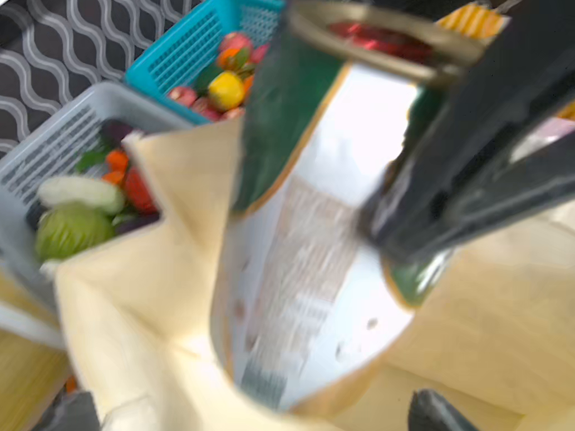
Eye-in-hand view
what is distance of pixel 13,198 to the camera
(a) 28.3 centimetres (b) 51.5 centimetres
b
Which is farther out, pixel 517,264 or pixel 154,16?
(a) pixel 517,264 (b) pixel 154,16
b
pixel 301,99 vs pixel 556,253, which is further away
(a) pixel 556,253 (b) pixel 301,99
a
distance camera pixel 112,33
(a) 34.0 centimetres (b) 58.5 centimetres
b
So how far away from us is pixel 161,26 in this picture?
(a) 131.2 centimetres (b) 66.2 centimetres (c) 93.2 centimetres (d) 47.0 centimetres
b
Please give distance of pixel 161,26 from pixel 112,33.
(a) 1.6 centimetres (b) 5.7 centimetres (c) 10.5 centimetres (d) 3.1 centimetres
c
